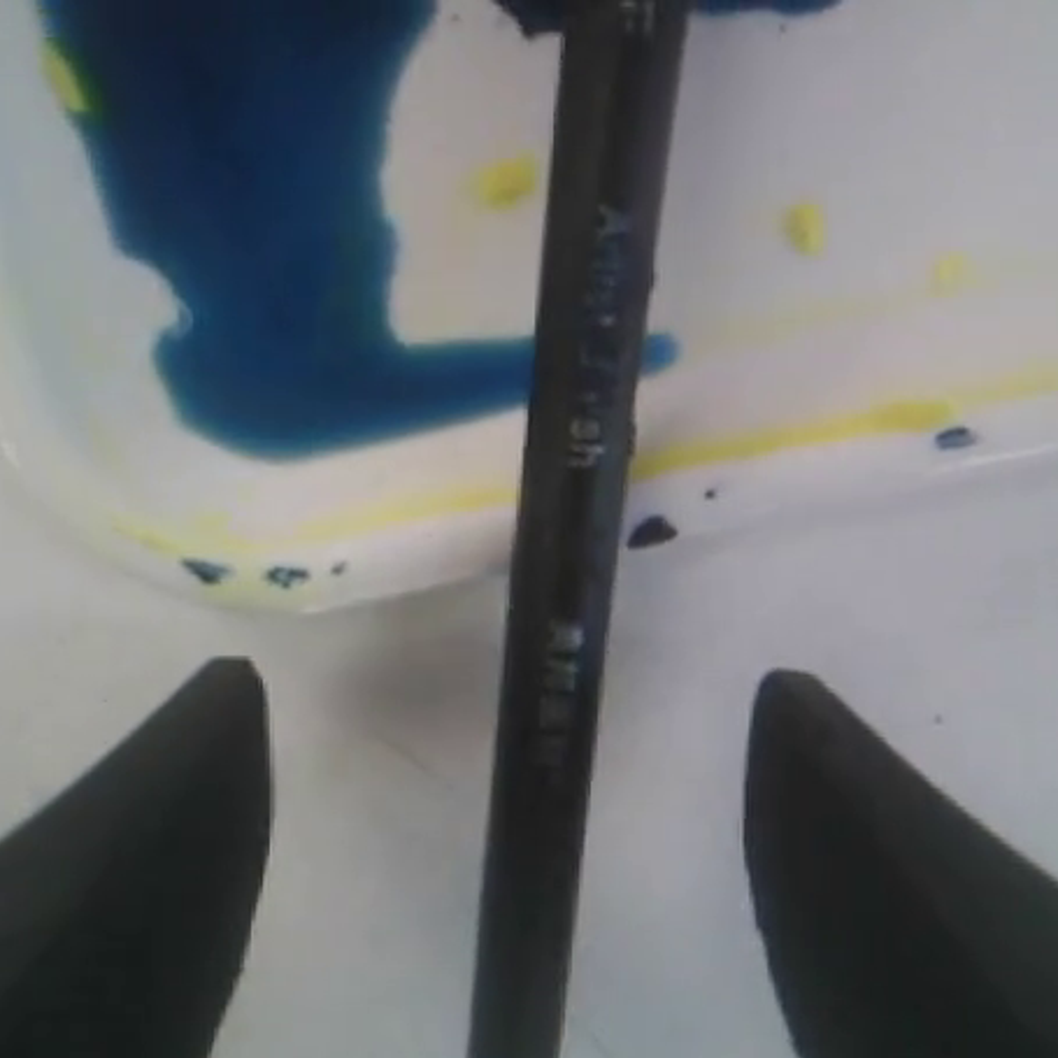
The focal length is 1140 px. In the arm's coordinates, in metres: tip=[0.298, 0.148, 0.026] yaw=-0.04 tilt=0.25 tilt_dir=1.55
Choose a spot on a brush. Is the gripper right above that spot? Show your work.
Brush: at (575, 515)
Spot straight below the gripper: (508, 811)
Gap right in the image ~ 0.006 m
Gap up in the image ~ 0.033 m
Image right, in the arm's axes = (cos(yaw), sin(yaw)) = (cos(-0.04), sin(-0.04)) = (0.999, -0.040)
Image up, in the arm's axes = (-sin(yaw), cos(yaw)) = (0.040, 0.999)
Move = gap right * image right + gap up * image up = 0.006 * (0.999, -0.040) + 0.033 * (0.040, 0.999) = (0.007, 0.033) m
New position = tip + move = (0.298, 0.148) + (0.007, 0.033) = (0.305, 0.181) m
Length of the move = sqrt(0.007**2 + 0.033**2) = 0.034 m
Lined up (within 0.02 m)? 0.034 >= 0.02, so no
